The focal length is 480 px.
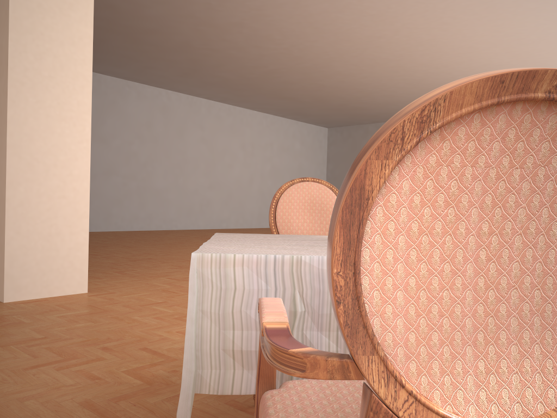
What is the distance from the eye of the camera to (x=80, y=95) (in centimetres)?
401

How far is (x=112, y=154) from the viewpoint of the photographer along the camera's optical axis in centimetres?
1255

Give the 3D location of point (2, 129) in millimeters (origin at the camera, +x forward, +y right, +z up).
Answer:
(3654, -2087, 648)

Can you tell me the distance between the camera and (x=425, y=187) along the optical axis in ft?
1.67

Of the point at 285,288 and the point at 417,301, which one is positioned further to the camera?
the point at 285,288

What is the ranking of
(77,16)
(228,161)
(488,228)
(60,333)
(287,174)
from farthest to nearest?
1. (287,174)
2. (228,161)
3. (77,16)
4. (60,333)
5. (488,228)

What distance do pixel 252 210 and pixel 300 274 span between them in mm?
15481

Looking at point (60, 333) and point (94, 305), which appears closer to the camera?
point (60, 333)

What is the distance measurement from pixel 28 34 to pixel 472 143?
4.05 meters

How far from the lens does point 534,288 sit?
54 centimetres

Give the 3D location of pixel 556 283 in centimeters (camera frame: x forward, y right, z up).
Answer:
(54, 31, -8)

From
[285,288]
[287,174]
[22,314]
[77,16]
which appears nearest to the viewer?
[285,288]

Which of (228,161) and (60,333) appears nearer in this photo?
(60,333)

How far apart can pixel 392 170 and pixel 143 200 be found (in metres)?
13.4

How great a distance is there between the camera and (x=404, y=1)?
747 centimetres

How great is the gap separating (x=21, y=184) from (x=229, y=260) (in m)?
3.25

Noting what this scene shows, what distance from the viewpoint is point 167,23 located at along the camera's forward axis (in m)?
8.67

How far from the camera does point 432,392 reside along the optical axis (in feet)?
1.74

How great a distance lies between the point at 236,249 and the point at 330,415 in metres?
0.48

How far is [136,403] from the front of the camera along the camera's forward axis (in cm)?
189

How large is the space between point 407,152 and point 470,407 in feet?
0.95

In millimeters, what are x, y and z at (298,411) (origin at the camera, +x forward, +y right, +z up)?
(831, 34, -339)

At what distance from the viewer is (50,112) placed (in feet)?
12.6
